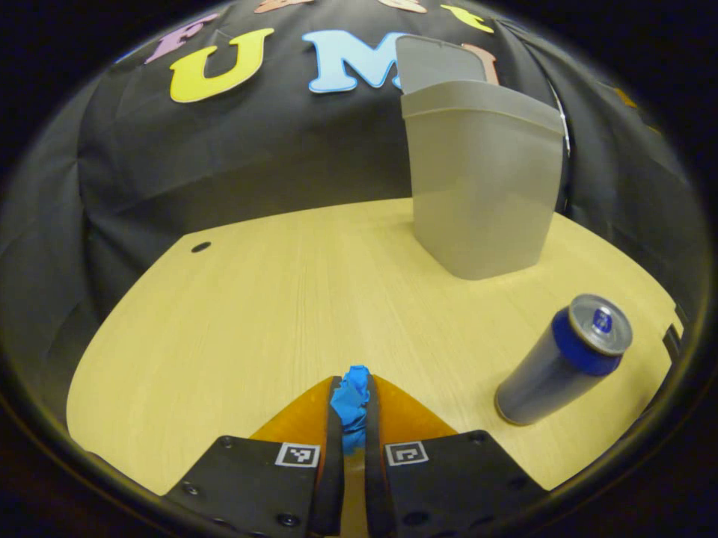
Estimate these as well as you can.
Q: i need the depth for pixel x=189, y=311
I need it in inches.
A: About 11.8 in.
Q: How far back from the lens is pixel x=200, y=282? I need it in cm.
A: About 37.0 cm.
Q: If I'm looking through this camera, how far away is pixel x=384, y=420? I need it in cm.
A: About 8.0 cm.
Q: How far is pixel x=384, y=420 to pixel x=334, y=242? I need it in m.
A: About 0.404 m.
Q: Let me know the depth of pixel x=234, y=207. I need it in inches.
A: About 24.5 in.
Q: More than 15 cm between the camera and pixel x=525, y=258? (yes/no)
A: Yes.
